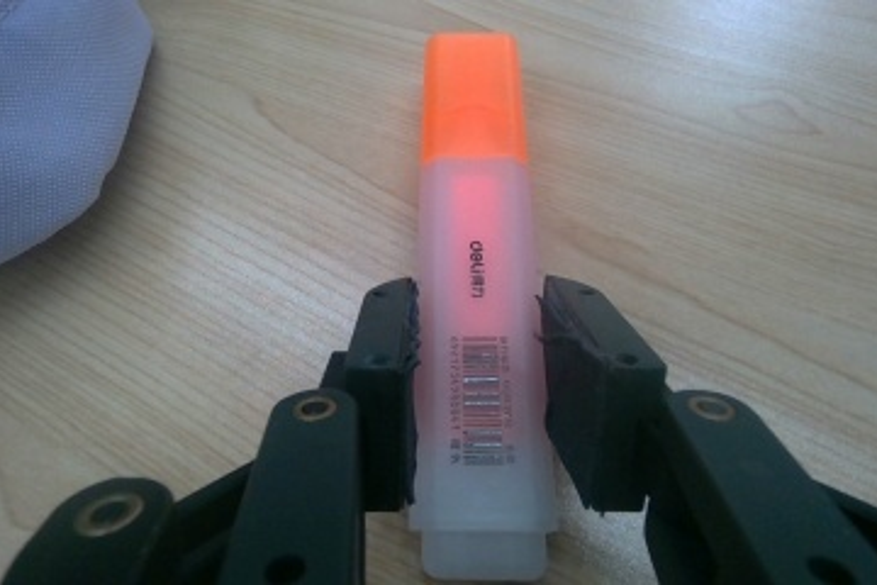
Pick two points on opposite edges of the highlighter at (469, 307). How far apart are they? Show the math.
Real size ≈ 1.9 cm
Opposite edges: (420, 307), (537, 307)
Apparent size = 537 - 420 = 117 px
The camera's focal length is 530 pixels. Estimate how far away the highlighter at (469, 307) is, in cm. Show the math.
Distance from the camera = focal length × real size / apparent size = 530 × 1.9 / 117 = 8.6 cm
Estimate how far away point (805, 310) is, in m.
0.116
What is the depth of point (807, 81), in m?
0.145
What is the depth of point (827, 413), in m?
0.107
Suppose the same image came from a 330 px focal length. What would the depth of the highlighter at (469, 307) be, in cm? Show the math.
Distance from the camera = focal length × real size / apparent size = 330 × 1.9 / 117 = 5.4 cm
